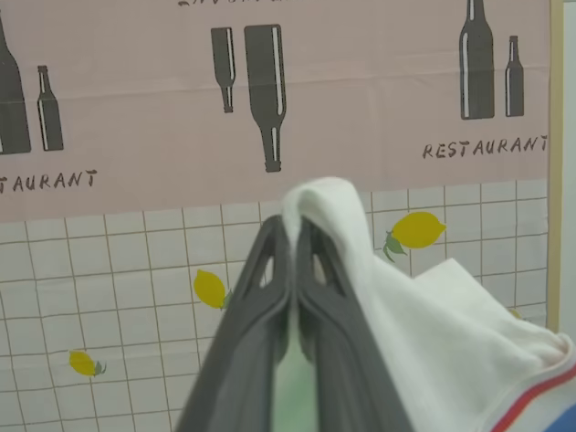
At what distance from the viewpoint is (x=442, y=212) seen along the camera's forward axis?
0.602 m

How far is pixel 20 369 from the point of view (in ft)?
1.927

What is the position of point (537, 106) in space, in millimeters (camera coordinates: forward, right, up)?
(589, 331, 146)

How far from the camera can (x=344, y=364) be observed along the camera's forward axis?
71 millimetres

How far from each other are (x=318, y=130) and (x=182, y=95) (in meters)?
0.176

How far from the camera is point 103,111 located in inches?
21.11

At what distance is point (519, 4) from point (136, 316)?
2.111 feet

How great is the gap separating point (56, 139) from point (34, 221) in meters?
0.109

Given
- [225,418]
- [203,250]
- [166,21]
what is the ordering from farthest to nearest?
1. [203,250]
2. [166,21]
3. [225,418]

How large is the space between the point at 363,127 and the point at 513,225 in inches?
9.85

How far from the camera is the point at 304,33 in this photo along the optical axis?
54.1 cm

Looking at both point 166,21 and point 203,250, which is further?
point 203,250

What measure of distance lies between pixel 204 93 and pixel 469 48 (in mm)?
344

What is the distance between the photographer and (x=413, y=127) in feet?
1.896

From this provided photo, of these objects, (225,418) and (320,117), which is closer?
(225,418)

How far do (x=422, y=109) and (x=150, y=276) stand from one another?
1.364ft

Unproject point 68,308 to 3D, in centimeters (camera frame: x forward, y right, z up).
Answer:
(57.8, -29.0, -12.1)

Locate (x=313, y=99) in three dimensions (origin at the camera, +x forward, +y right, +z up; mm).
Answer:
(558, 32, 149)

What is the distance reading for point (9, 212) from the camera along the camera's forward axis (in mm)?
548

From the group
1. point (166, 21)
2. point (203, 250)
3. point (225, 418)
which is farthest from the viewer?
point (203, 250)

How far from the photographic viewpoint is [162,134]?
1.799ft

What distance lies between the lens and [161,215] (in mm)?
567

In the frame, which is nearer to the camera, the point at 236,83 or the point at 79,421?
the point at 236,83
